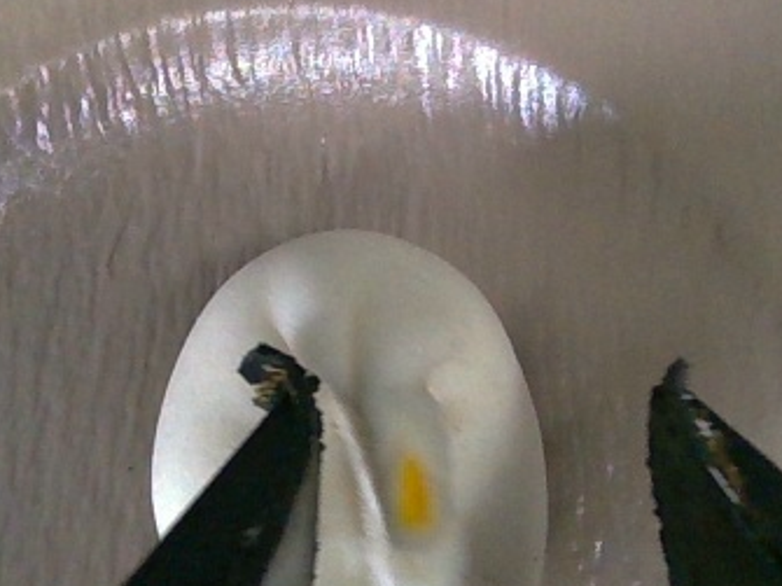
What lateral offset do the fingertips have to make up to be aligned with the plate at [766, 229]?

Right by 4.3 centimetres.

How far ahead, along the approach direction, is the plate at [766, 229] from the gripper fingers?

Roughly 3.2 centimetres.

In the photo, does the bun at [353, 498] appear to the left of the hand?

Yes.

